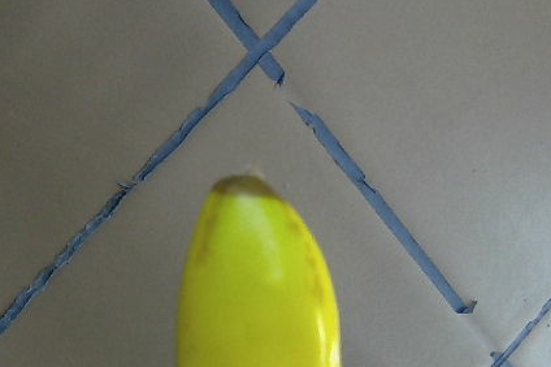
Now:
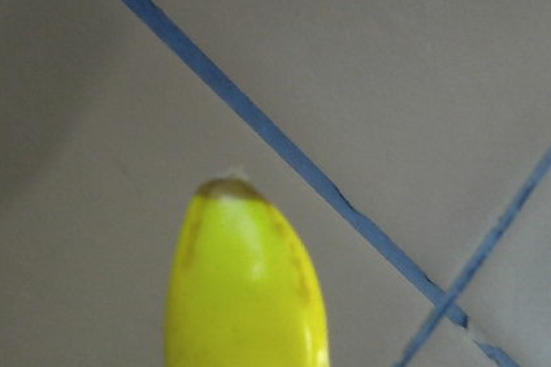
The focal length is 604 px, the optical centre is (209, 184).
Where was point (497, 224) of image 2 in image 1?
out of view
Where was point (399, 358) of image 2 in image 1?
[206, 105]
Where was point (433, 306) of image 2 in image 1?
[246, 53]
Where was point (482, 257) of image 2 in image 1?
[305, 8]
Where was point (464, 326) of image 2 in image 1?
[281, 84]
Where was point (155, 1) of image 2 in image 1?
out of view
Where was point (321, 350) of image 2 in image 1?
moved
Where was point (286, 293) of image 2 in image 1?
moved
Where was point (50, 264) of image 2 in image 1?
out of view
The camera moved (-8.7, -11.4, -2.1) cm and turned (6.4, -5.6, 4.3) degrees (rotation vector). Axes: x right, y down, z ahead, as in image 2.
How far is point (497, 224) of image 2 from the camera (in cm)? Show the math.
Match in image 1: out of view, so can't triangulate
Depth ≈ 38.0 cm
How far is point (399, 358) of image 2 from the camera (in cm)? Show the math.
Match in image 1: (206, 105)
Lens distortion: small
Corrected for the turn = (206, 105) rotated by (-6.4, 5.6, -4.3) degrees = (262, 171)
Parallax in y = 171 - 358 = -187 px
Pixels from centre = 171 - 184 = -13 px
Depth = (focal length * move down - pixels from centre * move ahead) / parallax = (604 * (-11.4) - (-13) * (-2.1)) / (-187) = (-6885.6 - 27.3) / (-187) = -6912.9 / (-187) = 37.0 cm
